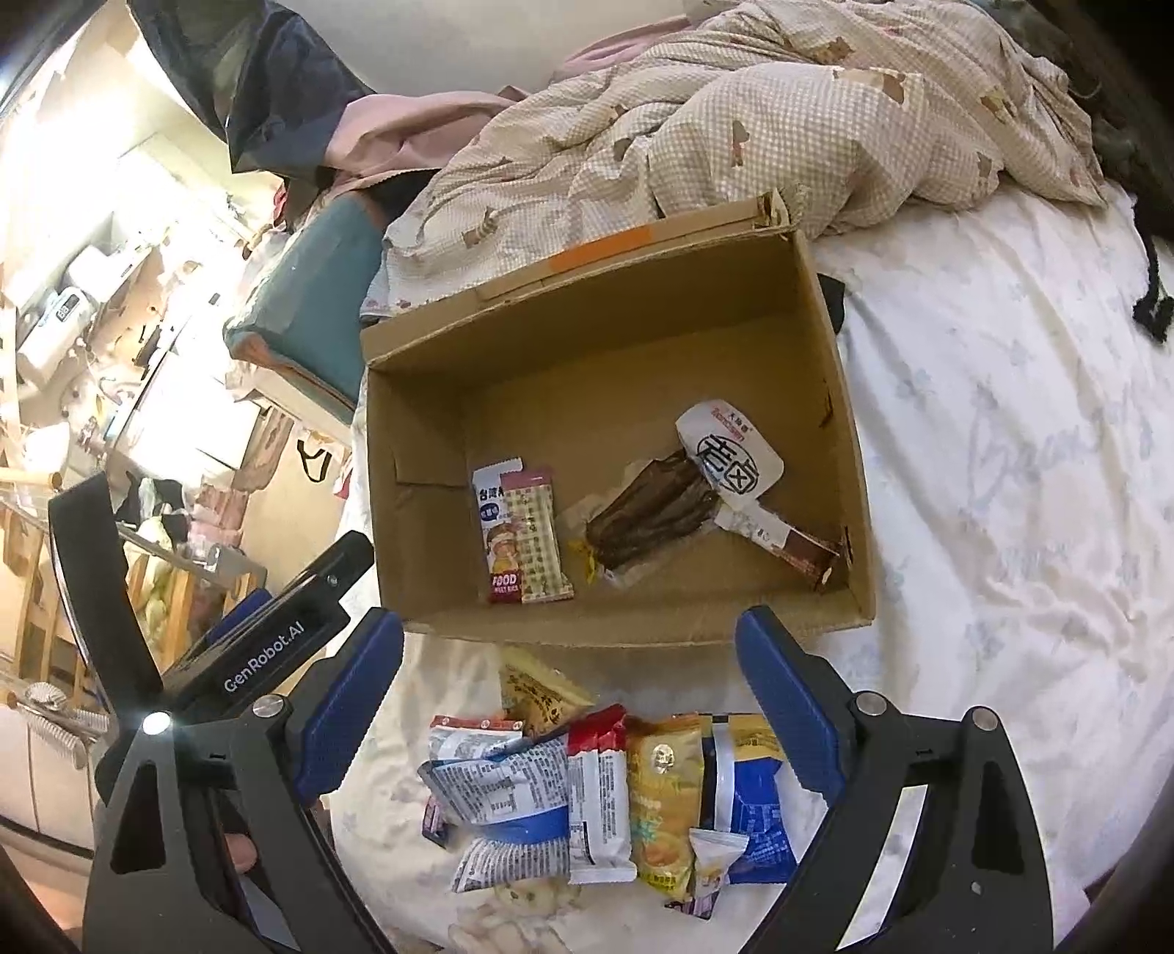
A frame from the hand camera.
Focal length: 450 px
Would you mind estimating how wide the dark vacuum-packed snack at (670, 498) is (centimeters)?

4.5

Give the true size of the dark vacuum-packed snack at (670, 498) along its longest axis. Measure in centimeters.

9.1

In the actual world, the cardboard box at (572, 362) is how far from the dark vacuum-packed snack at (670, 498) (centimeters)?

12.5

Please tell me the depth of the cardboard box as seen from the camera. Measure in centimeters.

32.8

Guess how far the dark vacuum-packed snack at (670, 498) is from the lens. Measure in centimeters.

28.3

